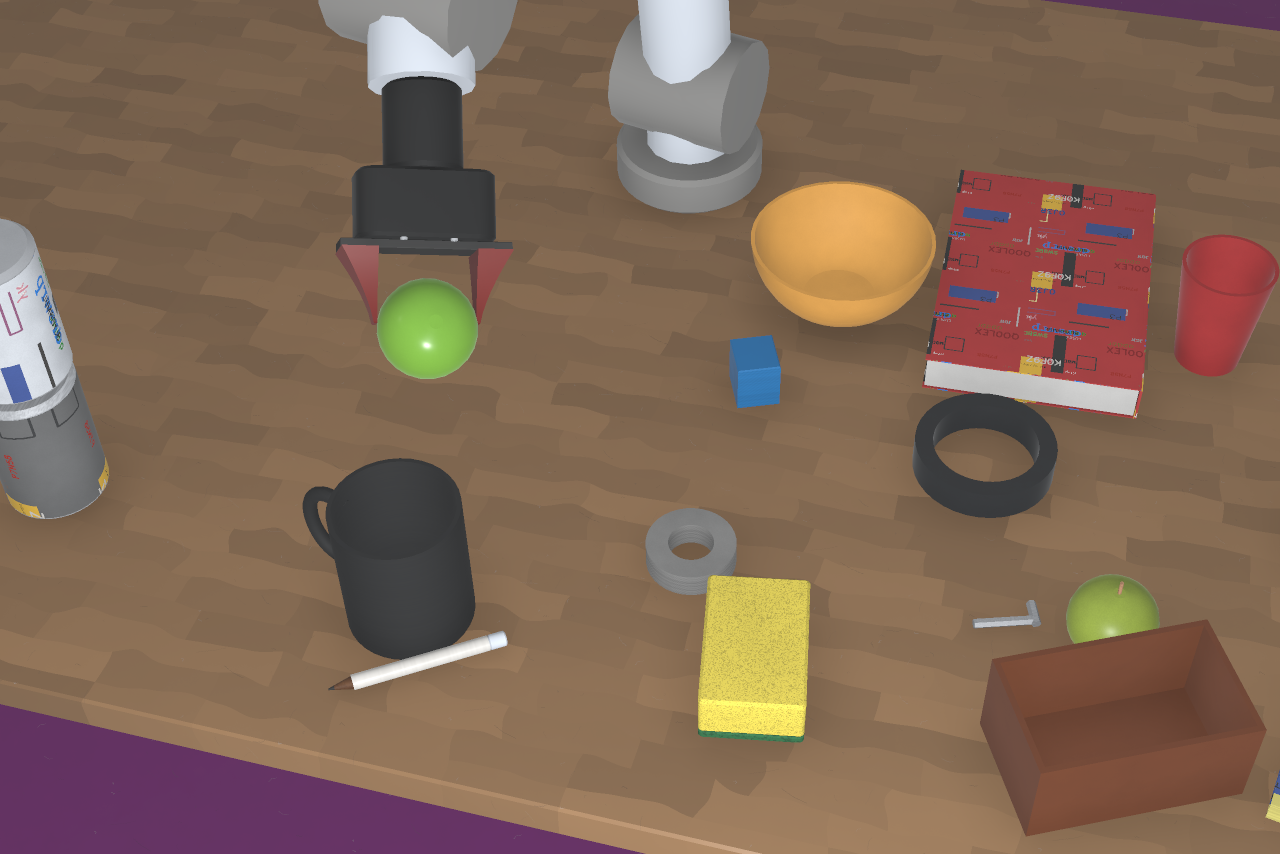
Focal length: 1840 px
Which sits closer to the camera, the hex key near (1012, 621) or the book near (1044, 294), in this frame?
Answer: The hex key is closest.
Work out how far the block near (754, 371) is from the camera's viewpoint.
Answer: The depth is 4.5 ft.
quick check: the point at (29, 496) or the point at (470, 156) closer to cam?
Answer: The point at (29, 496) is closest.
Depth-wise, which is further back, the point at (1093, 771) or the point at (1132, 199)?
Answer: The point at (1132, 199) is more distant.
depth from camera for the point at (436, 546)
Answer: That's 3.8 ft.
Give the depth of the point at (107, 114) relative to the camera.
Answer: The point at (107, 114) sits about 5.5 ft away.
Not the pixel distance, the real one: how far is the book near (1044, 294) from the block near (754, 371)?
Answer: Roughly 0.8 ft in a straight line.
